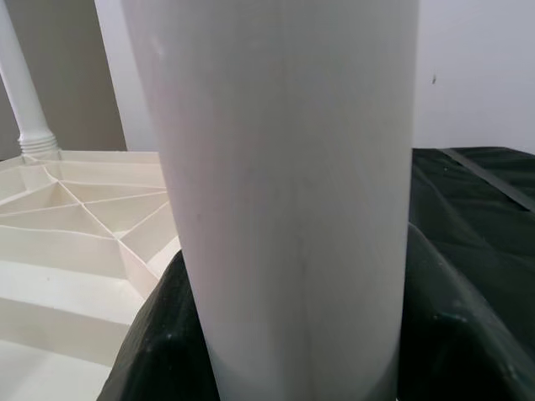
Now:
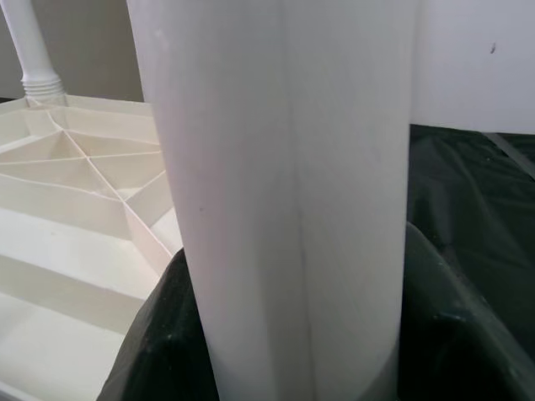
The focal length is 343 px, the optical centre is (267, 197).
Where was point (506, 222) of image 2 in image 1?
[465, 217]
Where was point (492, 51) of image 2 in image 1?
[433, 82]
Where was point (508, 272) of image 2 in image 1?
[469, 254]
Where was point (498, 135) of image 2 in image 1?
[452, 149]
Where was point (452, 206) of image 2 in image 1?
[419, 209]
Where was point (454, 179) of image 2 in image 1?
[419, 188]
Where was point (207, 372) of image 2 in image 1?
on the gripper
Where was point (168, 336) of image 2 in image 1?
on the gripper
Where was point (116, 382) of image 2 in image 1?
on the gripper
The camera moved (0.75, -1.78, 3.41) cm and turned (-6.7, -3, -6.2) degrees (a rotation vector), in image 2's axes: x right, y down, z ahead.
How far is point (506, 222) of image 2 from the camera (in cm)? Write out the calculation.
Same point in image 1: (465, 217)
Lens distortion: small
Corrected for the turn = (465, 217) rotated by (6.7, 3, 6.2) degrees = (488, 200)
Disparity in y = 200 - 222 = -22 px
Pixels from centre = 200 - 197 = 3 px
Depth = (focal length * move down - pixels from centre * move ahead) / disparity = (343 * (-1.78) - 3 * 3.41) / (-22) = (-610.54 - 10.23) / (-22) = -620.77 / (-22) = 28.2 cm
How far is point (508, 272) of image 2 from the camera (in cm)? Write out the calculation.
Same point in image 1: (469, 254)
Lens distortion: small
Corrected for the turn = (469, 254) rotated by (6.7, 3, 6.2) degrees = (485, 237)
Disparity in y = 237 - 272 = -35 px
Pixels from centre = 237 - 197 = 40 px
Depth = (focal length * move down - pixels from centre * move ahead) / disparity = (343 * (-1.78) - 40 * 3.41) / (-35) = (-610.54 - 136.4) / (-35) = -746.94 / (-35) = 21.3 cm
